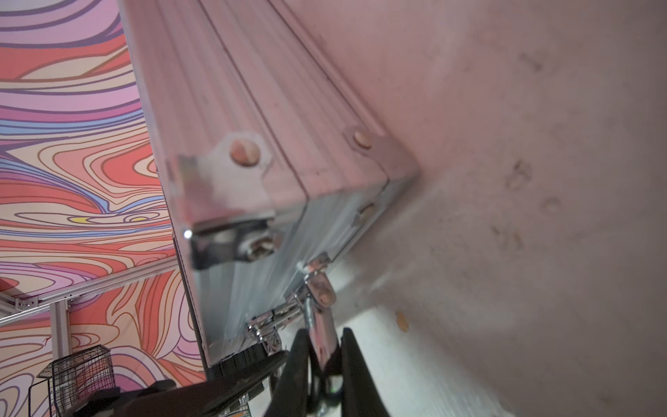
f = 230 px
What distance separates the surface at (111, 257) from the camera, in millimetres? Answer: 681
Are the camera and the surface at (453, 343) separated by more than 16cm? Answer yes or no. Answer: No.
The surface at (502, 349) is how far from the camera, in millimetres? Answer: 63
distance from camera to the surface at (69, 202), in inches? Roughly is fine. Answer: 19
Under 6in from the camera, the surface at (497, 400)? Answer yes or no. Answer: Yes.
